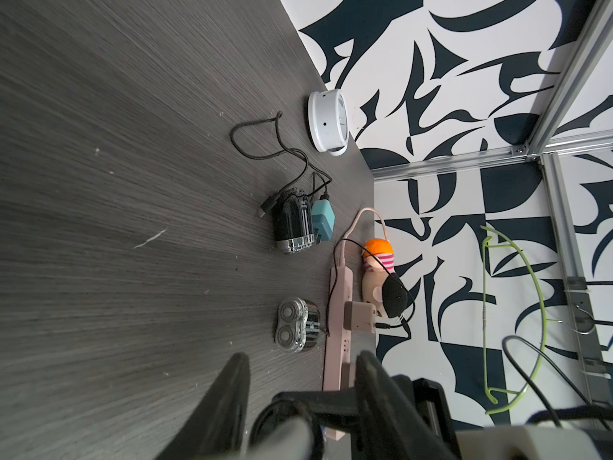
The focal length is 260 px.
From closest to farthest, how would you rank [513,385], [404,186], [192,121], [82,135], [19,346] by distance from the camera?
[19,346], [82,135], [192,121], [513,385], [404,186]

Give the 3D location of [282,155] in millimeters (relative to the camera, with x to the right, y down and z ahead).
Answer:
(-30, -91, 328)

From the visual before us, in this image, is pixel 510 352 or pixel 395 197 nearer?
pixel 510 352

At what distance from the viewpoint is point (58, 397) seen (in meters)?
0.12

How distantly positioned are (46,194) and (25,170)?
0.01 meters

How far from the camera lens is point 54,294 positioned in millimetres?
123

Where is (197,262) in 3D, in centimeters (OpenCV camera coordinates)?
(-8.6, 2.3, 20.1)

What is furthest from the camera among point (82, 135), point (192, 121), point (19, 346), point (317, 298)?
point (317, 298)

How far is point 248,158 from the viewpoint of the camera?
0.868 feet

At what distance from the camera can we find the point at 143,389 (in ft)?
0.52

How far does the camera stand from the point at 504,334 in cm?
65.4

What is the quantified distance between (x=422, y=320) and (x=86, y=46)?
0.82 meters

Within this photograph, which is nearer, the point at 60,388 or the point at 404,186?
the point at 60,388

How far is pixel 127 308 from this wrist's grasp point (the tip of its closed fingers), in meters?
0.12

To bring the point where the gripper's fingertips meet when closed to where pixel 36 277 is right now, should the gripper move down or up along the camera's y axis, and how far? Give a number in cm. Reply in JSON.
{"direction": "up", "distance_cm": 2.7}

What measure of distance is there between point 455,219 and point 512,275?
18.7 centimetres

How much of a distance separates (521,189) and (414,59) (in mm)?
479

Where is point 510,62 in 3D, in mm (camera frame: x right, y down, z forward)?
(381, -293, 482)

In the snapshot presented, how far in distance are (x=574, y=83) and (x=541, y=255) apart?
1.219ft

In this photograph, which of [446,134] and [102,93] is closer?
[102,93]

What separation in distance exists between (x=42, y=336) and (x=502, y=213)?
889 millimetres

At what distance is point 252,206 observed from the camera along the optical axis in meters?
0.27

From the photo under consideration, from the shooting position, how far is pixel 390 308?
0.56 meters

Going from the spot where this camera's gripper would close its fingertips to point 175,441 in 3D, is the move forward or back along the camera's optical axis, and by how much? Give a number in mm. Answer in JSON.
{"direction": "back", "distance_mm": 35}

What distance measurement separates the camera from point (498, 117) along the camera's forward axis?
0.62 meters

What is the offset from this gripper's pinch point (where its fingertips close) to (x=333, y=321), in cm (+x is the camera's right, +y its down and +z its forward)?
(4.6, 8.9, 32.2)

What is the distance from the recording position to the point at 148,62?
0.17 metres
